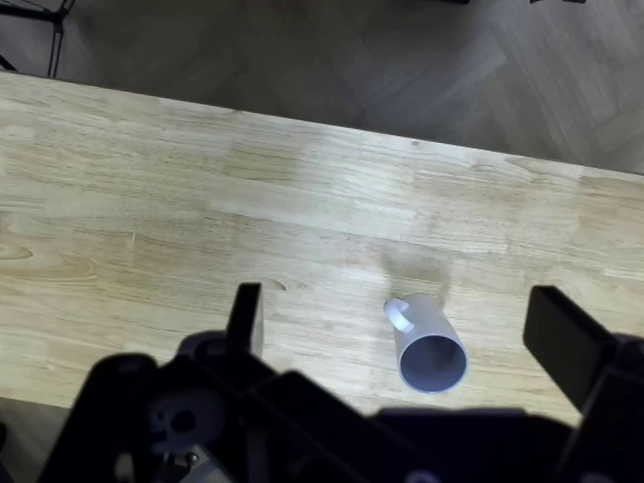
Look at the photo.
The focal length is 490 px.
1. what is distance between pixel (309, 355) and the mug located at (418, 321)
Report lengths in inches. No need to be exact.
approximately 8 inches
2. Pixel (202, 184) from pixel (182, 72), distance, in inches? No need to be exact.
approximately 30 inches
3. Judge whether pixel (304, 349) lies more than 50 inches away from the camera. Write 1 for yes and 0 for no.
0
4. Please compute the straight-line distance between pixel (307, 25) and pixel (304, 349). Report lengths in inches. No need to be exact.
approximately 34 inches
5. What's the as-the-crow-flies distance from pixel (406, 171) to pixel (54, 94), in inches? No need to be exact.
approximately 18 inches
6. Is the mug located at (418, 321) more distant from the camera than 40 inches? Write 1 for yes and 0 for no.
0
